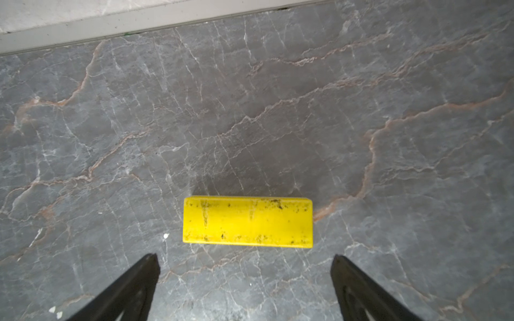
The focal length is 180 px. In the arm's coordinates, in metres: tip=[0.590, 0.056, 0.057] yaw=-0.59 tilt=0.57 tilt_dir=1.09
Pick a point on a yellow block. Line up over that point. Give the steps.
Yellow block: at (222, 220)
Spot straight below the gripper: (251, 244)
Gap right in the picture ≈ -0.021 m
Gap up in the picture ≈ 0.015 m
Picture right, in the arm's axes = (cos(yaw), sin(yaw)) = (cos(-0.59), sin(-0.59)) = (0.831, -0.556)
Picture up, in the arm's axes = (-sin(yaw), cos(yaw)) = (0.556, 0.831)
Move = gap right × picture right + gap up × picture up = -0.021 × (0.831, -0.556) + 0.015 × (0.556, 0.831) = (-0.009, 0.024) m
New position = tip + move = (0.590, 0.056) + (-0.009, 0.024) = (0.581, 0.080) m
Distance to move = √((-0.009)² + 0.024²) = 0.026 m
Lined up before moving (within 0.02 m)? 0.026 ≥ 0.02, so no
